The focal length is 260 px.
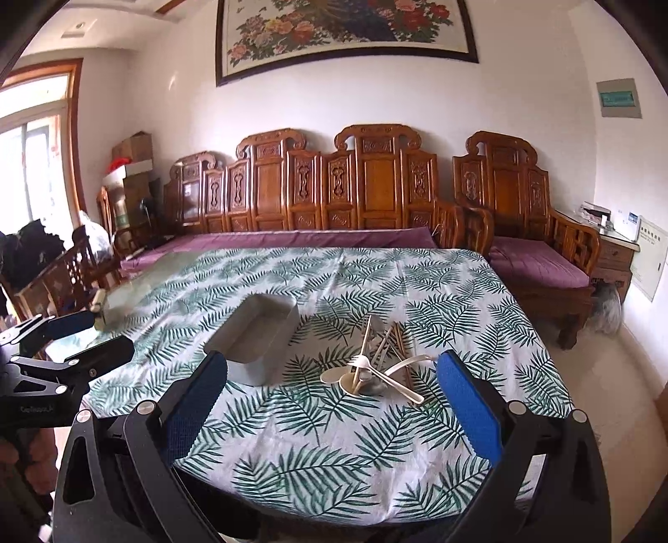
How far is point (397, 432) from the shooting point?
300 mm

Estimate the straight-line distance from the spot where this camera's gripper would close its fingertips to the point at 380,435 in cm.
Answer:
24.9

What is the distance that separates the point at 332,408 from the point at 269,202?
149.5cm

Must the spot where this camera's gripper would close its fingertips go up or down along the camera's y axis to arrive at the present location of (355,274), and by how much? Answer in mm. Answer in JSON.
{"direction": "up", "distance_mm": 58}

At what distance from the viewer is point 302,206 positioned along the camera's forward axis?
1556mm

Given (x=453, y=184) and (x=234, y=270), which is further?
(x=453, y=184)

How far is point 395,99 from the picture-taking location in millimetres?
1237

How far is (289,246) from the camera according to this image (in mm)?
1322

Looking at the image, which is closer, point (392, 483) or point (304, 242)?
point (392, 483)

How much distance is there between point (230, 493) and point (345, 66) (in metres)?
1.899

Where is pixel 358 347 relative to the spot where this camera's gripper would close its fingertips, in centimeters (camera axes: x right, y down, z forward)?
(4.6, 8.5, 33.8)

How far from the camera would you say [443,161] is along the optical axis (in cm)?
134.1

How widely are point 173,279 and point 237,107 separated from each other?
1.391 meters

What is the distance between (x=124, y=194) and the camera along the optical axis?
1.452 metres

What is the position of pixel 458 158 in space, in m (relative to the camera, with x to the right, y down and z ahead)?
(0.749, -0.738, 1.273)

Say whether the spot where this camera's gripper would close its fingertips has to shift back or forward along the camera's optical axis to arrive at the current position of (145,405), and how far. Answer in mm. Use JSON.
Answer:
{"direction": "back", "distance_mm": 65}

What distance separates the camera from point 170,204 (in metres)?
1.782

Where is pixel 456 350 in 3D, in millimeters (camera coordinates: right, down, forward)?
(232, 127, 429)

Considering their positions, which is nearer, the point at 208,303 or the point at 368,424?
the point at 368,424

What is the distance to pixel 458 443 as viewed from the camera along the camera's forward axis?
0.264 meters

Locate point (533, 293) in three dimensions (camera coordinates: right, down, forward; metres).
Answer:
(0.848, 0.048, 0.843)

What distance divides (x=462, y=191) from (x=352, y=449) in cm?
148.0

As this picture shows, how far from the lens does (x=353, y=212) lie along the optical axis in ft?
4.913

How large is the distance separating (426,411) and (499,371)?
16.5 centimetres

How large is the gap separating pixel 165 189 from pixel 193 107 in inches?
28.78

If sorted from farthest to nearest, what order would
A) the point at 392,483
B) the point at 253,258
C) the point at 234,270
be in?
the point at 253,258 > the point at 234,270 > the point at 392,483

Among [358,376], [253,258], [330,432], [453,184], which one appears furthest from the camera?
[453,184]
